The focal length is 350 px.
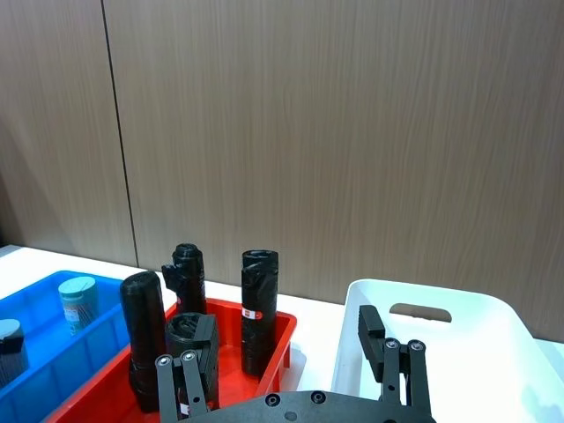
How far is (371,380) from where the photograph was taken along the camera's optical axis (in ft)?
1.479

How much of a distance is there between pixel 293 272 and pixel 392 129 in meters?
0.298

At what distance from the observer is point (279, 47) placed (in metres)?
0.522

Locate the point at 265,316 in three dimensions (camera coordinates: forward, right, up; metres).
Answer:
(0.430, -0.018, -0.130)

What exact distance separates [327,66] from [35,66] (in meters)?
0.564

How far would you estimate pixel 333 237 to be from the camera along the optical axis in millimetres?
588

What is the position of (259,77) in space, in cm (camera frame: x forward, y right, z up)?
(54.6, -3.3, 21.3)

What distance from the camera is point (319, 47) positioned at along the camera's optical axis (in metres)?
0.505

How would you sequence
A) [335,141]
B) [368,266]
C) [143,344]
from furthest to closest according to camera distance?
[368,266], [335,141], [143,344]

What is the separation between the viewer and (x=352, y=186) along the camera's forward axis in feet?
1.809

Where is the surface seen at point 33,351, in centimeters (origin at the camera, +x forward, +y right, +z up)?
(49.1, -35.2, -19.9)

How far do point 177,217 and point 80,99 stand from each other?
29.0 centimetres

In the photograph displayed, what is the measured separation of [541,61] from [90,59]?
70.3cm

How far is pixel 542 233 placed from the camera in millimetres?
485

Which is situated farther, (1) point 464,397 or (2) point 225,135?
(2) point 225,135

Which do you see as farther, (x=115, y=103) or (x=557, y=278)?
(x=115, y=103)

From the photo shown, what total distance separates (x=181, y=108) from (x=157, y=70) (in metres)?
0.077

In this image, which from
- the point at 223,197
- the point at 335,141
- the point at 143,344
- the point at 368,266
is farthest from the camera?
the point at 223,197

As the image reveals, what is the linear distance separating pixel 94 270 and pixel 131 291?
44.8 cm

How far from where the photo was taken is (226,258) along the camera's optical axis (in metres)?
0.667

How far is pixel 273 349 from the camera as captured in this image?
446 mm

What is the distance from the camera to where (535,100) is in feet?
1.445

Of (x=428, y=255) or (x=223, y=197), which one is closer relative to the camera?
(x=428, y=255)
